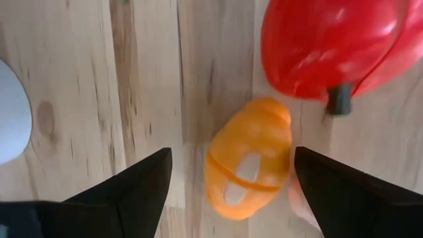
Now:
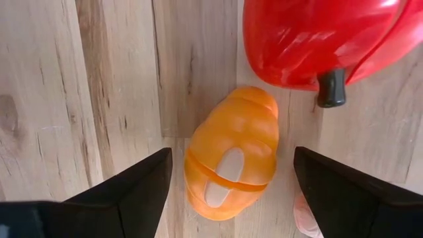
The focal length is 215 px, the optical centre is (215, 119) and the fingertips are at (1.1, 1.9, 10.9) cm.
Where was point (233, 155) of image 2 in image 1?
[250, 158]
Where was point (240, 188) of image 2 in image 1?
[256, 189]
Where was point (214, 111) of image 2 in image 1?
[232, 119]
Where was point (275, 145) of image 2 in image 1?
[288, 150]
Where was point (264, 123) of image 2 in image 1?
[278, 131]
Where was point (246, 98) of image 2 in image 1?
[261, 108]
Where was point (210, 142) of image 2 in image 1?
[229, 147]
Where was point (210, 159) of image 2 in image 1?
[229, 162]
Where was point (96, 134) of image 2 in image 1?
[123, 139]
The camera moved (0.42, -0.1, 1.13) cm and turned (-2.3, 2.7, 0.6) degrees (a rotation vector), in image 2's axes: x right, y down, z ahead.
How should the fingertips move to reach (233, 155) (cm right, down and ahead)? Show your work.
In image 1: (250, 158)
Lens distortion: small
With the camera's turn undone = (250, 158) rotated by (2.3, -2.7, -0.6) degrees = (240, 149)
Disparity in x = 240 - 233 = 7 px, too small to triangulate
Depth by eye ≈ 8.7 cm
Right of the camera = (x - centre x) · depth / focal length = (233 - 215) · 8.7 / 215 = 0.7 cm
Down from the camera = (y - centre y) · depth / focal length = (155 - 119) · 8.7 / 215 = 1.5 cm
Offset = (right, down, depth) - fingertips = (0.7, 1.5, 8.7) - (1.1, 1.9, 10.9) = (-0.4, -0.4, -2.2) cm
Is that point where the fingertips would close? maybe
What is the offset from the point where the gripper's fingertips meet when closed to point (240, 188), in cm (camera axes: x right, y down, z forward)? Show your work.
In image 1: (256, 189)
Lens distortion: small
With the camera's turn undone = (256, 189) rotated by (2.3, -2.7, -0.6) degrees = (246, 179)
Disparity in y = 179 - 188 = -9 px, too small to triangulate
Depth by eye ≈ 9.0 cm
Right of the camera = (x - centre x) · depth / focal length = (240 - 215) · 9.0 / 215 = 1.0 cm
Down from the camera = (y - centre y) · depth / focal length = (188 - 119) · 9.0 / 215 = 2.9 cm
Offset = (right, down, depth) - fingertips = (1.0, 2.9, 9.0) - (1.1, 1.9, 10.9) = (-0.1, 1.0, -1.9) cm
Is that point where the fingertips would close? yes
